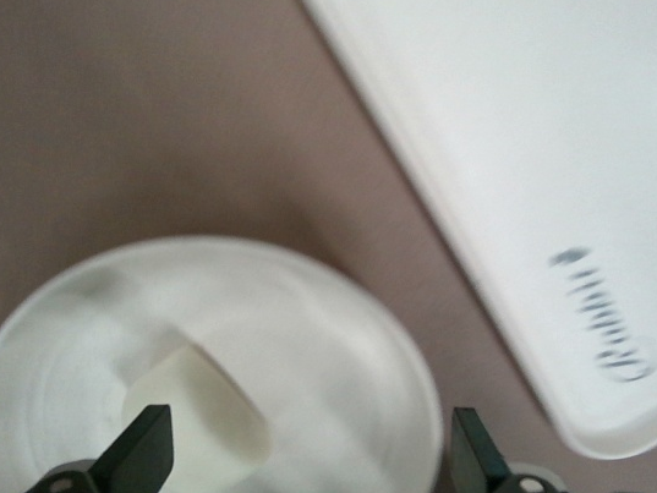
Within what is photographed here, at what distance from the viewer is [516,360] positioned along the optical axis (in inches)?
8.85

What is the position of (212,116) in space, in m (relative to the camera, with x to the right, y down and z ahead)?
(-0.045, -0.051, 0.187)

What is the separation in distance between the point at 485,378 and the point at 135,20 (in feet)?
0.700

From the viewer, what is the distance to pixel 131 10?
0.175 m

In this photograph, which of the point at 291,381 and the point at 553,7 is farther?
the point at 291,381

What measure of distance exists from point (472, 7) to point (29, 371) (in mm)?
226

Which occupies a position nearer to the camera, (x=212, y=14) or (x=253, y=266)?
(x=212, y=14)

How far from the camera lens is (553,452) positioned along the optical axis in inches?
9.45

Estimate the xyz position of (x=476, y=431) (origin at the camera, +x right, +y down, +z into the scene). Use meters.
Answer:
(0.041, 0.051, 0.128)

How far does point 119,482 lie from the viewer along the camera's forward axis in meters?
0.117

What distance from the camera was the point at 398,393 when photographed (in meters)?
0.219

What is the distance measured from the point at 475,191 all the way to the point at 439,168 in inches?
0.74

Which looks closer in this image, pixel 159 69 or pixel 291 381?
pixel 159 69

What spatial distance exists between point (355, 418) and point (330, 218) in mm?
98

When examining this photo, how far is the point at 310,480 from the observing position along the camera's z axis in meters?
0.231

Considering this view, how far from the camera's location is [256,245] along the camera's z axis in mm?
200

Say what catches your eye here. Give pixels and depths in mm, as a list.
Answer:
- pale bun [202, 428]: 220 mm

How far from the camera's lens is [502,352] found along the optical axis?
0.730ft
